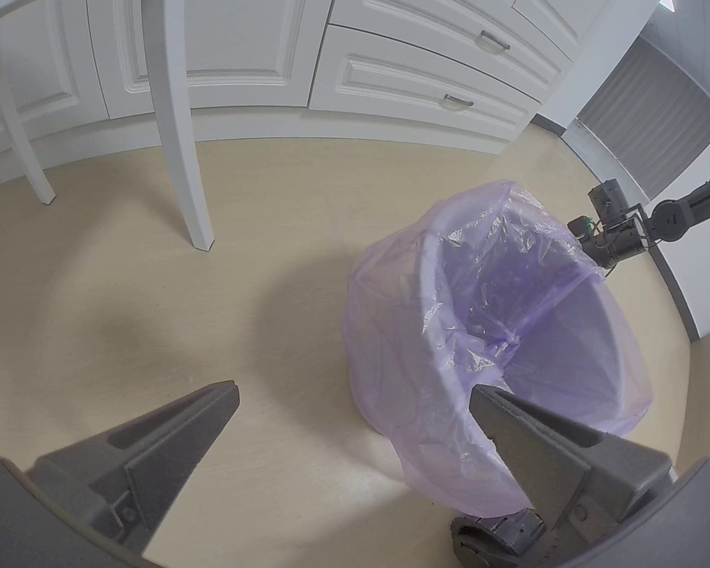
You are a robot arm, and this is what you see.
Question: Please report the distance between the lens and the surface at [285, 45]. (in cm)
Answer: Approx. 33.3 cm

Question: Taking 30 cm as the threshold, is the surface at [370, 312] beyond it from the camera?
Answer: No

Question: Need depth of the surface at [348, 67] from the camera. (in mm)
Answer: Approx. 410 mm

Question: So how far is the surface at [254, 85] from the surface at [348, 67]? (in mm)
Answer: Approx. 189 mm

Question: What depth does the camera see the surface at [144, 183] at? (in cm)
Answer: Approx. 37.1 cm

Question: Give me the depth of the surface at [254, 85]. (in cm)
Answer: Approx. 38.2 cm

